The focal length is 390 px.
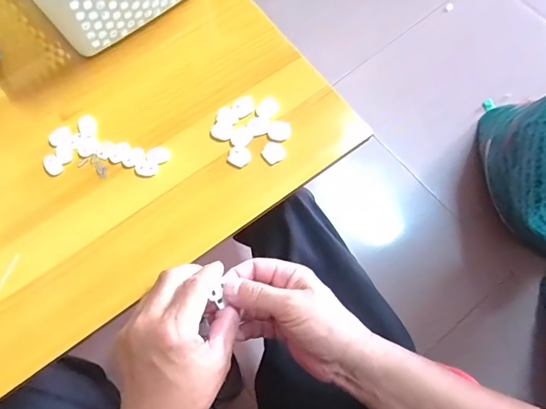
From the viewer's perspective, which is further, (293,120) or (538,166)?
(538,166)

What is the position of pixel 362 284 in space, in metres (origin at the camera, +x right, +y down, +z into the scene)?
(0.102, 0.093, 0.463)

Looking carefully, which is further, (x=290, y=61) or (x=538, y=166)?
(x=538, y=166)

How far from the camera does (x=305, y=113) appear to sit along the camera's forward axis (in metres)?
0.420

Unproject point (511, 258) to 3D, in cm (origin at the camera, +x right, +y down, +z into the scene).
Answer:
(52.0, 11.9, 90.2)

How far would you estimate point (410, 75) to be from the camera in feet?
3.505

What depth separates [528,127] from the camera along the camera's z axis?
0.761 m

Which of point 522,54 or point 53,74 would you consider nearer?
point 53,74

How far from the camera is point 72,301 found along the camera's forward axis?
0.369 metres

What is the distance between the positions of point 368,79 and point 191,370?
3.320 ft

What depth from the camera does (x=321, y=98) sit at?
425 mm

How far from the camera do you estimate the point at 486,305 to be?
0.922 m

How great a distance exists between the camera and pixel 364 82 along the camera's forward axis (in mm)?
1121

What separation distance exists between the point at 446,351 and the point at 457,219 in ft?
1.089

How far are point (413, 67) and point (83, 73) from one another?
2.893 feet

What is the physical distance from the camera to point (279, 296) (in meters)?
0.318

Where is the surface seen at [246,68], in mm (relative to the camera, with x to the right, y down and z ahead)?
(-30, -150, 433)

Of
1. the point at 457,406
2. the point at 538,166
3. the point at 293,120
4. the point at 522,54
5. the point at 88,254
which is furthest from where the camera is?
the point at 522,54

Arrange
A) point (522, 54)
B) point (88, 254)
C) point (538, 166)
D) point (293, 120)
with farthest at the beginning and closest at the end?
point (522, 54) > point (538, 166) > point (293, 120) > point (88, 254)

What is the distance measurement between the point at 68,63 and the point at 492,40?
0.944m

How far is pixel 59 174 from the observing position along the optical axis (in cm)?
39.8

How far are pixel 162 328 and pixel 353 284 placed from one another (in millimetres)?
255

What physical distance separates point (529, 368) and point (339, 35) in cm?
94.1
